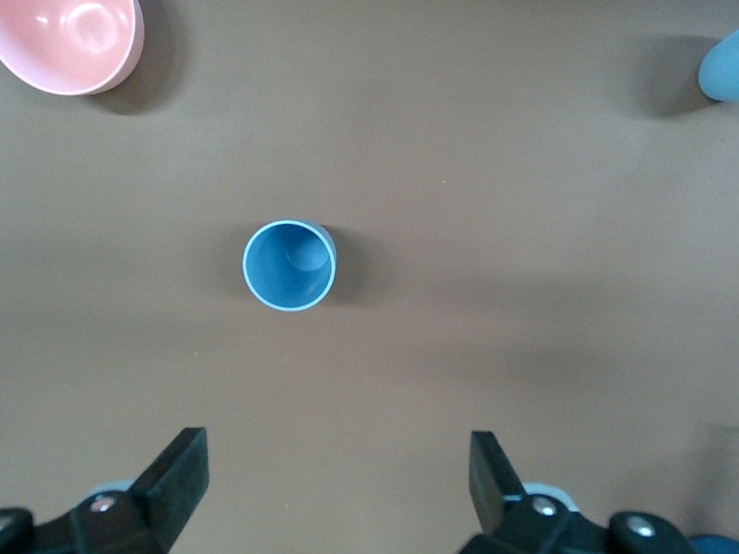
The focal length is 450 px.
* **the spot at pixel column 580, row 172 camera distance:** 18 in
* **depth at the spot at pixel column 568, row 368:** 20 in
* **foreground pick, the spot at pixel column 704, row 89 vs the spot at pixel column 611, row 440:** The spot at pixel column 704, row 89
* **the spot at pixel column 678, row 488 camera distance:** 21 in
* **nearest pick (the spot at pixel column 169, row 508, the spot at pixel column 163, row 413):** The spot at pixel column 169, row 508
